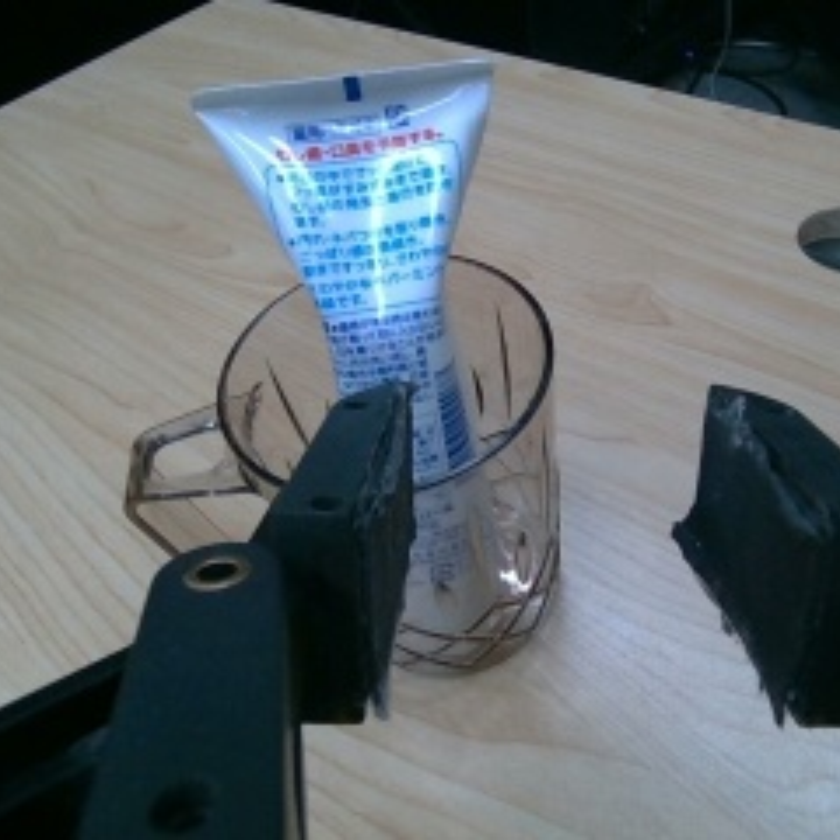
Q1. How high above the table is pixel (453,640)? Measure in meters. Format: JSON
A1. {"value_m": 0.021}

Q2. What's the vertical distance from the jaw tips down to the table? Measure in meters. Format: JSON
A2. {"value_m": 0.130}

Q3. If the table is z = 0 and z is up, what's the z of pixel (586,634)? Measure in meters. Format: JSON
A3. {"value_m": 0.000}

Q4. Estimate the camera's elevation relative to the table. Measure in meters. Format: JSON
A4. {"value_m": 0.220}

